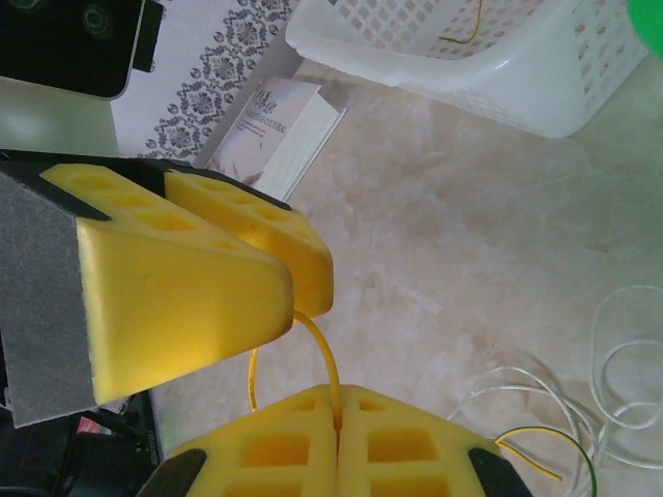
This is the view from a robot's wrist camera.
<question>Range to the surface at column 122, row 150?</question>
<answer>Approximately 571 mm</answer>
<question>camera to the surface at column 20, row 371 longer than camera to the surface at column 495, row 234?</question>
<answer>No</answer>
<question>How far away does the surface at column 300, row 419 sit from the point where this was shot?</question>
<answer>Approximately 73 mm</answer>
<question>Where along the depth axis is the surface at column 26, row 204, counting from the camera?</question>
<answer>Approximately 74 mm</answer>
<question>How far is the surface at column 174, row 125 from where the picture was taken?</question>
<answer>Approximately 589 mm</answer>
<question>Camera-to-surface at column 226, row 347 range?</question>
<answer>Approximately 78 mm</answer>
